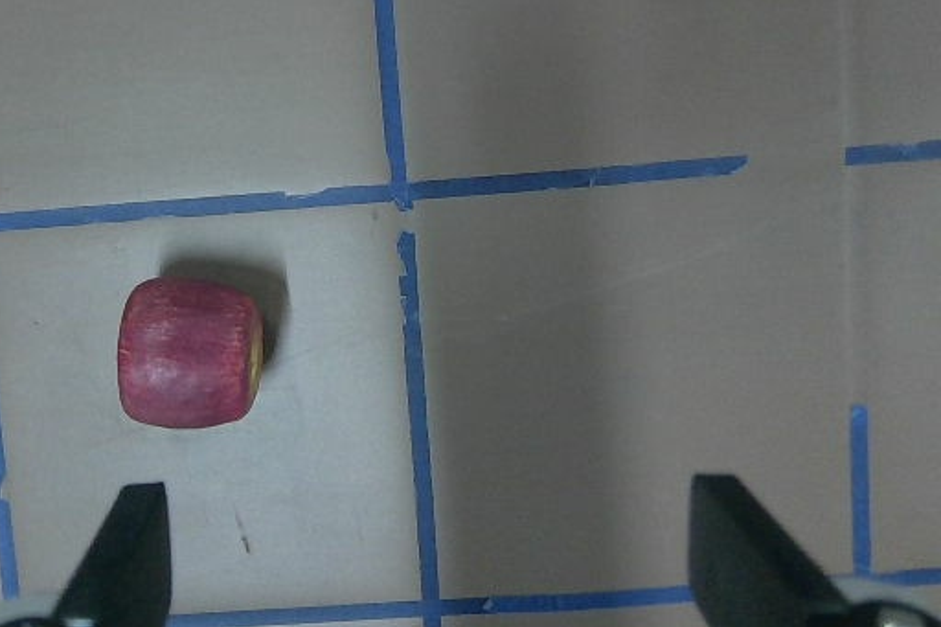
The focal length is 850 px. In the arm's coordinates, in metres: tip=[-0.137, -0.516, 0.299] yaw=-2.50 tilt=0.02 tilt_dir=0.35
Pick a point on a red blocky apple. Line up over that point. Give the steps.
Red blocky apple: pixel (190, 353)
Spot straight below the gripper: (397, 238)
Offset right in the picture ≈ -0.099 m
Offset up in the picture ≈ -0.044 m
Picture right, in the arm's axes = (cos(yaw), sin(yaw)) = (cos(-2.50), sin(-2.50)) = (-0.801, -0.598)
Picture up, in the arm's axes = (-sin(yaw), cos(yaw)) = (0.598, -0.801)
Move = offset right * picture right + offset up * picture up = -0.099 * (-0.801, -0.598) + (-0.044) * (0.598, -0.801) = (0.053, 0.094) m
Goal = tip + move = (-0.137, -0.516) + (0.053, 0.094) = (-0.084, -0.422) m
Distance to move = sqrt(0.053^2 + 0.094^2) = 0.108 m
Lined up before the move (within 0.02 m)? 0.108 >= 0.02, so no
